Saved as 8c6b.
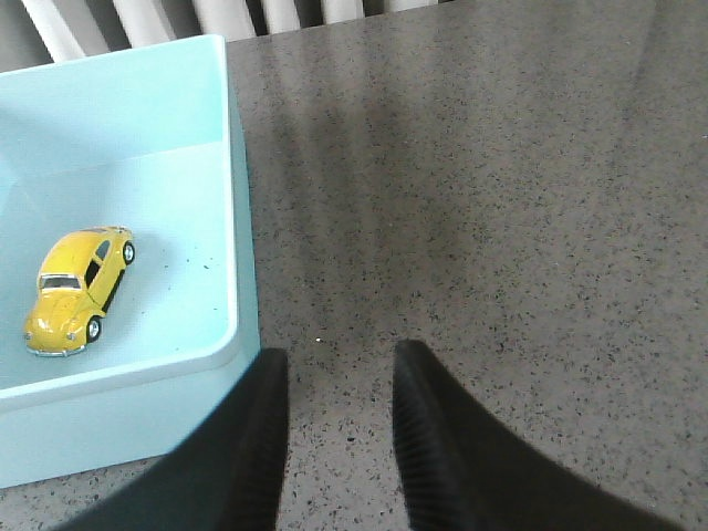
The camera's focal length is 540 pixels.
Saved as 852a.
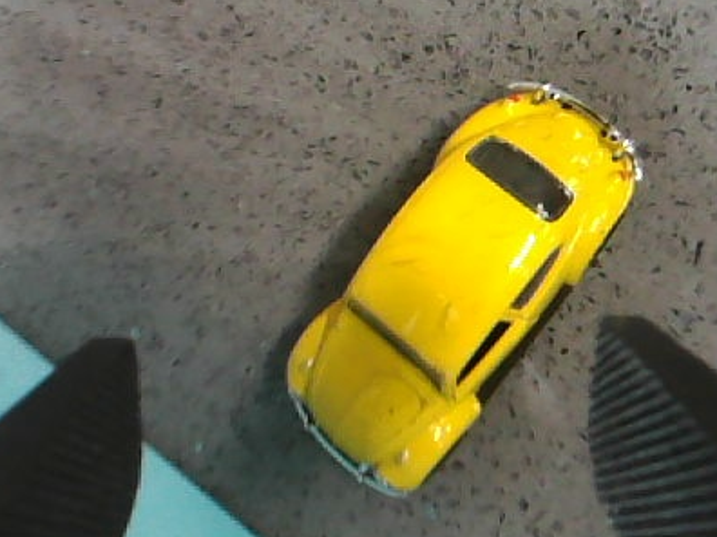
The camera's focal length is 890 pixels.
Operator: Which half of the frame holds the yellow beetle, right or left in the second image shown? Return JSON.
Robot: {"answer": "right"}
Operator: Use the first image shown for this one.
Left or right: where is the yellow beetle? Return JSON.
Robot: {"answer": "left"}
